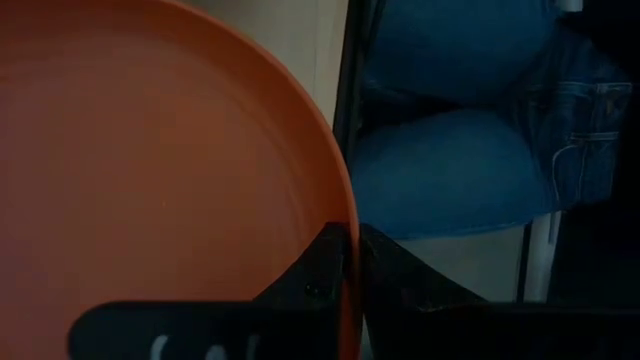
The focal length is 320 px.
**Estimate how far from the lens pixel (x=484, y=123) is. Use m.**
Pixel (x=484, y=123) sits 0.505 m from the camera.

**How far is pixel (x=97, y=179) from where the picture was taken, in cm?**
The range from the camera to pixel (x=97, y=179) is 15.4 cm.

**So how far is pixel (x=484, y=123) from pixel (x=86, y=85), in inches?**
A string stretched from pixel (x=484, y=123) to pixel (x=86, y=85) would measure 20.1 in.

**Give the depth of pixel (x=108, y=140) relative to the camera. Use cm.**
The depth of pixel (x=108, y=140) is 15.4 cm.

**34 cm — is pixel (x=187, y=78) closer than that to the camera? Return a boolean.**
true

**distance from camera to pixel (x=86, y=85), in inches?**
The estimated depth of pixel (x=86, y=85) from the camera is 5.9 in.

